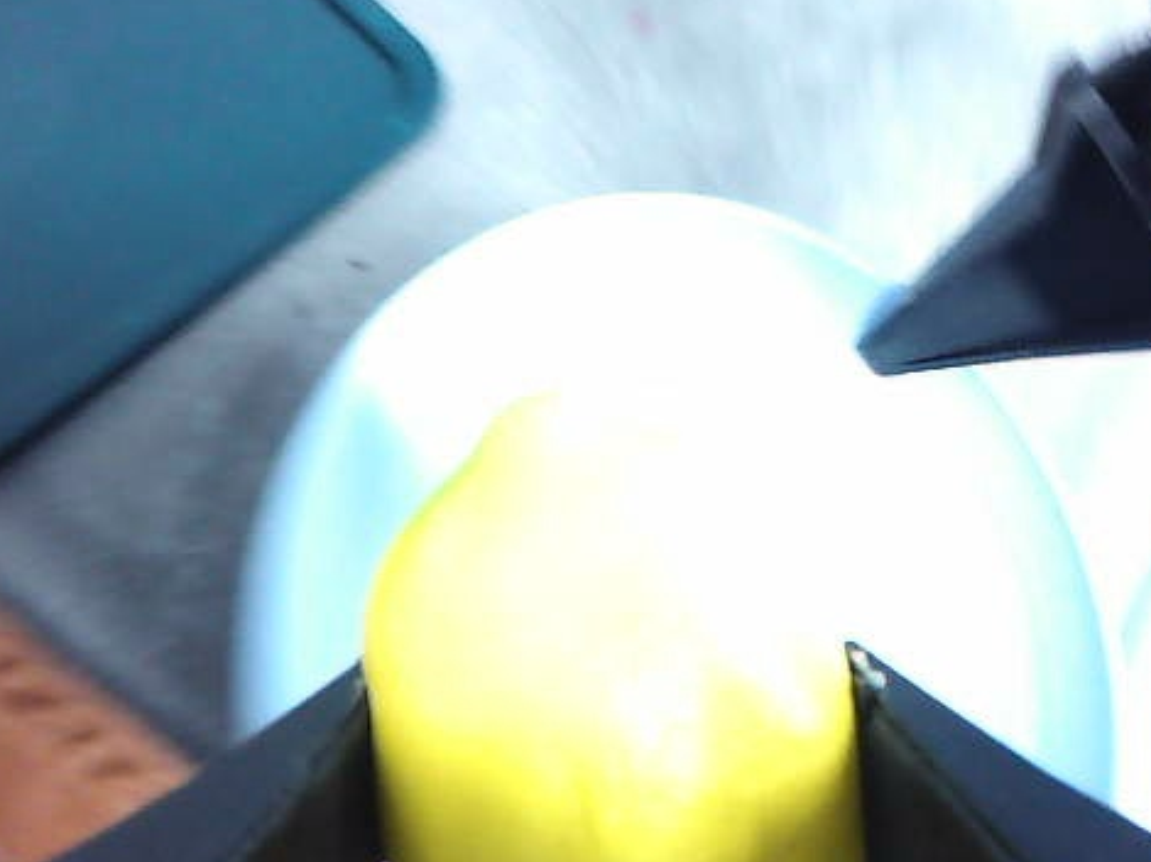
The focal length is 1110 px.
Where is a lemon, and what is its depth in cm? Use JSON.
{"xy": [608, 677], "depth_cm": 9.9}
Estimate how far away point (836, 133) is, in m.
0.452
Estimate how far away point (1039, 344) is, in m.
0.247
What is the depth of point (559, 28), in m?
0.422
